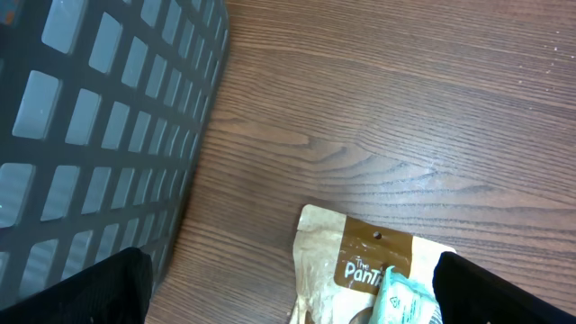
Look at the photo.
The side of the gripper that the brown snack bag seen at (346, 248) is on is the right.
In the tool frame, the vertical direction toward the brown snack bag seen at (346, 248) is down.
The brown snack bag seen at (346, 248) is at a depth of 27.1 centimetres.
